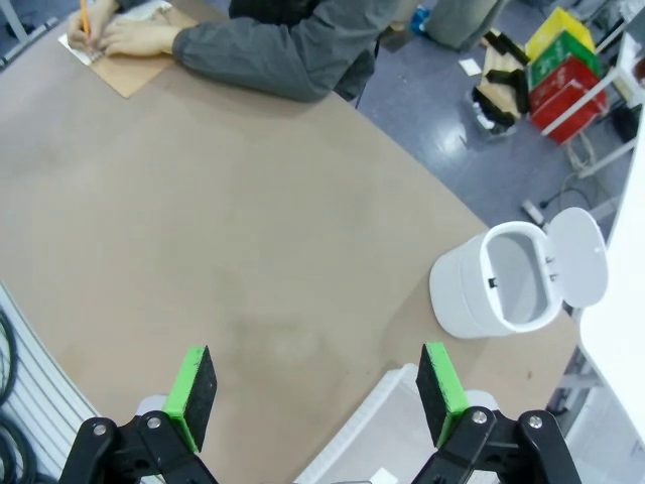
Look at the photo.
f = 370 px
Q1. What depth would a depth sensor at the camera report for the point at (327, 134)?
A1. About 55 cm

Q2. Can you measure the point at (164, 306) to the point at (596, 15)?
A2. About 406 cm

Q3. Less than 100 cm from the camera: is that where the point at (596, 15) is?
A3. No

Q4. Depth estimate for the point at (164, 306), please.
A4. About 44 cm

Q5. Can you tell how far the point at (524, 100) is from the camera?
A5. About 179 cm

